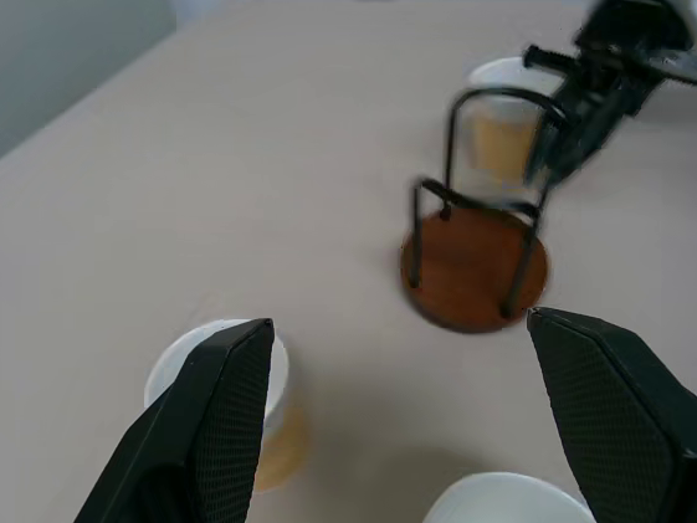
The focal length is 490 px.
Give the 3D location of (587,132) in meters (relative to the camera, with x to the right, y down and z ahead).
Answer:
(0.126, -0.069, 0.261)

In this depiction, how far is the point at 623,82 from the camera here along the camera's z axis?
0.260m

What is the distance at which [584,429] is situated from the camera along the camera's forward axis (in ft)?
0.265

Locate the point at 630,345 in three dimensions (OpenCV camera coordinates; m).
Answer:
(0.044, 0.013, 0.076)

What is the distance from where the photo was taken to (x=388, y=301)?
34.6cm

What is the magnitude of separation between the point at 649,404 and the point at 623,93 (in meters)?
0.247

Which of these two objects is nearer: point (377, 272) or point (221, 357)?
point (221, 357)

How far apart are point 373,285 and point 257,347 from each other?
0.871ft

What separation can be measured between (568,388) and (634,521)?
0.079 feet

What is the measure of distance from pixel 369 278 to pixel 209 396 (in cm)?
29.4

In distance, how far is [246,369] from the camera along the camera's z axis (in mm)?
86

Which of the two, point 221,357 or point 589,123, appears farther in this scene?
point 589,123

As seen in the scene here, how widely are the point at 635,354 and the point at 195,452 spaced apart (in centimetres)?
6.5

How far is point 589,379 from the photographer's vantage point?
0.079m

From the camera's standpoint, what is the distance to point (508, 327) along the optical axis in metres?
0.318

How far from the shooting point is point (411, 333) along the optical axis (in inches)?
12.87

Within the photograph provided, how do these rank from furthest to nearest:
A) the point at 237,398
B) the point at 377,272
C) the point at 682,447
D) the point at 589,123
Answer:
1. the point at 377,272
2. the point at 589,123
3. the point at 237,398
4. the point at 682,447

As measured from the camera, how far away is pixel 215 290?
1.234ft

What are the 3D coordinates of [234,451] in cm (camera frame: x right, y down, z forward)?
(-1.8, 3.0, 7.6)

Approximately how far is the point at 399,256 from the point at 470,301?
6.5cm

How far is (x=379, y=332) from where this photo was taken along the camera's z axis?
0.330 m

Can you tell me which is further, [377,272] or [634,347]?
[377,272]

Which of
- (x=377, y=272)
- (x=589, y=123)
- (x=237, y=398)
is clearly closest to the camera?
(x=237, y=398)
